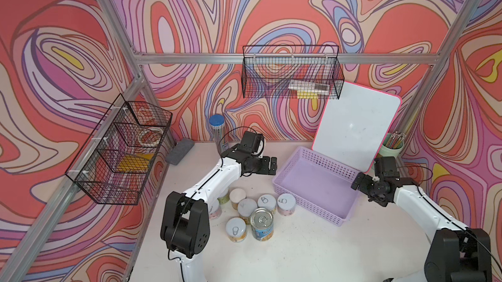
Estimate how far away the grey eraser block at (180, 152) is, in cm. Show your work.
Physical size ≈ 15.8 cm
Edge pixels: (168, 163), (191, 140)
Apparent size = √((191 − 168)² + (163 − 140)²) = 33 px
Focal length ≈ 230 px
Depth = focal length × physical size / apparent size = 230 × 15.8 / 33 = 110.1 cm
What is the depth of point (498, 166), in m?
0.684
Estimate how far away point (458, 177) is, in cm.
83.6
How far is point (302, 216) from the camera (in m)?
0.964
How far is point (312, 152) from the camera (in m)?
1.095
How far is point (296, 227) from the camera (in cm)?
93.3
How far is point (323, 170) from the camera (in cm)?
109.1
